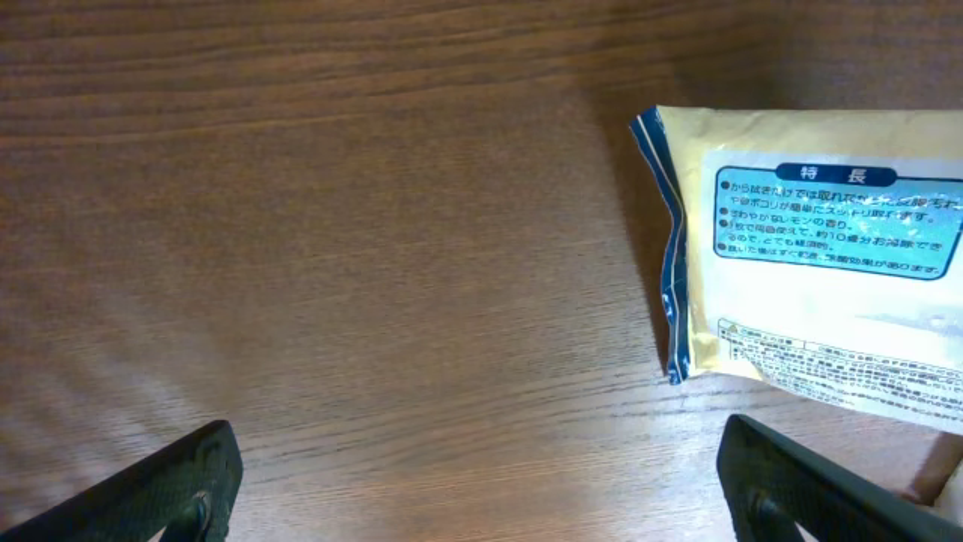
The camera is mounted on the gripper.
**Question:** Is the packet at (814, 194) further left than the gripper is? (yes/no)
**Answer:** No

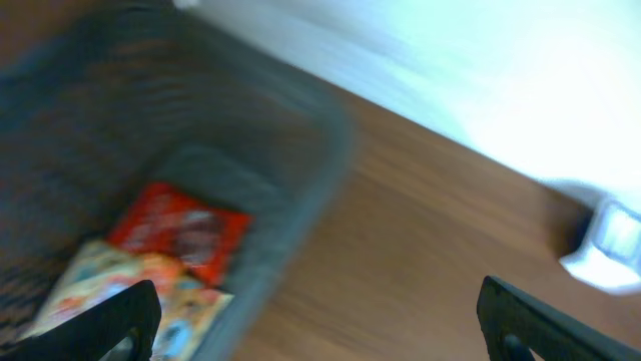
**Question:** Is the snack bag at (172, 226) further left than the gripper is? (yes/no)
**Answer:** Yes

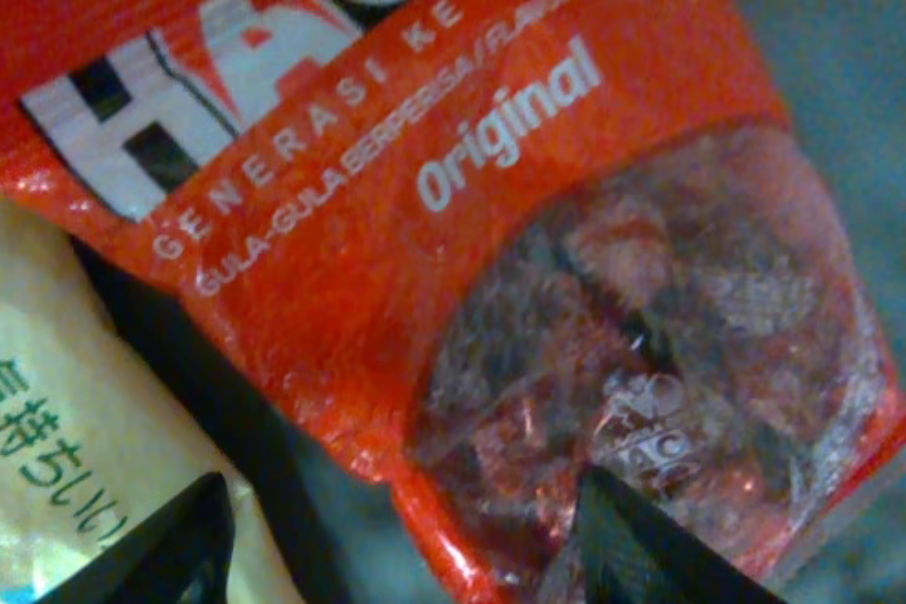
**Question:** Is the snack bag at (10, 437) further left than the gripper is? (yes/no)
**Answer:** Yes

